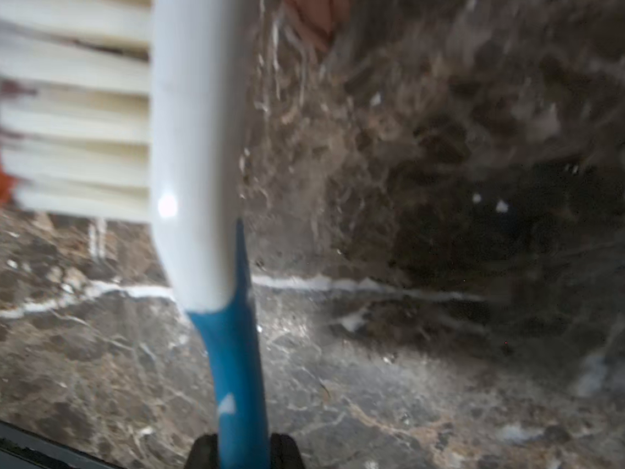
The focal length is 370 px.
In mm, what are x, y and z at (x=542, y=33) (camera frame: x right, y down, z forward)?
(68, -57, 130)

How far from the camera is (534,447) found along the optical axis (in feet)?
0.493

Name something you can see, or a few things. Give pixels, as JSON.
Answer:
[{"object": "brush", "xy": [201, 99]}]

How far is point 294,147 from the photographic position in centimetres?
14.6

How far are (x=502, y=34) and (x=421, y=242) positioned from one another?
66 mm

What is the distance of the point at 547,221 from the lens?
13.9 cm

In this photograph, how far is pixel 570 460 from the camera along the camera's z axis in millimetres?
149

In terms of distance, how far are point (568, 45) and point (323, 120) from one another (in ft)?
0.243

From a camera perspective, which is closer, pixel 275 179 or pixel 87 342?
pixel 275 179

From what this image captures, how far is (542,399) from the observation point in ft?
0.484

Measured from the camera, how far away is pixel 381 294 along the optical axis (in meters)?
0.150

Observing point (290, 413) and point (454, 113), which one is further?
point (290, 413)

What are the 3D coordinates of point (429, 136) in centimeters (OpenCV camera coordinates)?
(3.9, -3.2, 13.9)

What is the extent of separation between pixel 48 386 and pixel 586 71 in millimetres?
270

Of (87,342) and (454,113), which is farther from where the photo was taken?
(87,342)

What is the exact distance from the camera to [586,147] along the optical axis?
0.134 metres

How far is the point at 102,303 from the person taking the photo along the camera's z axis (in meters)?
0.171

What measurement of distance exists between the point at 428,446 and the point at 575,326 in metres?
0.065
